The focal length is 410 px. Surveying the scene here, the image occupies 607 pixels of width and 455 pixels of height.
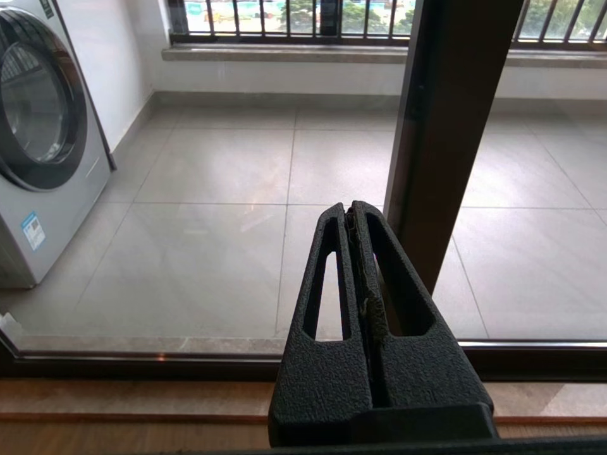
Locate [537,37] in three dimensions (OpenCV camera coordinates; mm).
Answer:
(1180, -960, 2015)

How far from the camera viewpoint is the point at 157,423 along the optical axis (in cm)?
97.3

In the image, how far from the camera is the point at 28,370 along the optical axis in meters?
1.051

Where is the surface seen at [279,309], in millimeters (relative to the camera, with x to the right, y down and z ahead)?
(-76, 244, 1220)

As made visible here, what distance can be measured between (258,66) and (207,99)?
326mm

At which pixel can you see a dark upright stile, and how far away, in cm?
(447,126), 55.1 cm

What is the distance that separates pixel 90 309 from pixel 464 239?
1233 millimetres

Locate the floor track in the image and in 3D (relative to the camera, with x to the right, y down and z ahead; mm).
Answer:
(99, 366), at (-526, 357, 1055)

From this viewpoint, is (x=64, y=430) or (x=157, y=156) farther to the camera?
(x=157, y=156)

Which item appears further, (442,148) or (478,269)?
(478,269)

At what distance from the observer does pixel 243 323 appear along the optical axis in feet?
3.900

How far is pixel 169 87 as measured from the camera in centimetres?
210.3

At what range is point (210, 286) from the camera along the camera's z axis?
4.198 ft

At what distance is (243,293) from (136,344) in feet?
1.074

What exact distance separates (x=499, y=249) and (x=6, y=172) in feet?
4.904

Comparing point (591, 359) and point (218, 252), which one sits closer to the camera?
point (591, 359)

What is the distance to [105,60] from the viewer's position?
1.640m

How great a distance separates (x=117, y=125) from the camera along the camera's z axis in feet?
5.699

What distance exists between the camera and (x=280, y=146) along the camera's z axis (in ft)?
6.071
